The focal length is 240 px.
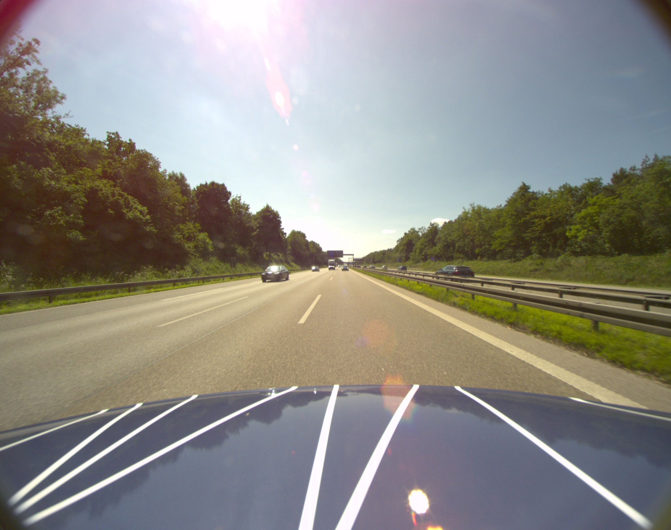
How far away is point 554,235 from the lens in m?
40.2

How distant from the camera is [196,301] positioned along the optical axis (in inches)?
471

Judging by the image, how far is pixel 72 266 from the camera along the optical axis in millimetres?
15811

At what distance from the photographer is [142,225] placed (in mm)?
22648

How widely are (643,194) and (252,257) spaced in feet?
193

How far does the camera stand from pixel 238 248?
45.4 meters

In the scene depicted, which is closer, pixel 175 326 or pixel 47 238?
pixel 175 326

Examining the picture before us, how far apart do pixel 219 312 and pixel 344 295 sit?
605 cm

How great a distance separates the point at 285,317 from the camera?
24.9 ft

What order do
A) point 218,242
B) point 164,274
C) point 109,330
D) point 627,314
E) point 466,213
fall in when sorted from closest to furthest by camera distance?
point 109,330 < point 627,314 < point 164,274 < point 218,242 < point 466,213

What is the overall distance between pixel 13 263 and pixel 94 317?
37.8ft

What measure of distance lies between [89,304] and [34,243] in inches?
373

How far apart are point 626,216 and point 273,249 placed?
183 ft

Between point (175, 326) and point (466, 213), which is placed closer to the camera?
point (175, 326)

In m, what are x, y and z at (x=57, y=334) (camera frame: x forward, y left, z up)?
(6.33, 7.52, -1.79)

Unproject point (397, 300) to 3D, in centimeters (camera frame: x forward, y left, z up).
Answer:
(1025, -265, -145)

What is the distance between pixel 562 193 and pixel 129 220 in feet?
191

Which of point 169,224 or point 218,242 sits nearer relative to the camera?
point 169,224

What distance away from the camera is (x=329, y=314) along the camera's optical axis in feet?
26.0

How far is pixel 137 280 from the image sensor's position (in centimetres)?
1852

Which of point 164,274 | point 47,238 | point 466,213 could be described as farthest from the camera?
point 466,213

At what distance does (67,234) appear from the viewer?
609 inches

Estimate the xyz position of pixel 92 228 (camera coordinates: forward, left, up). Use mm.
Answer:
(20815, 21629, 3431)
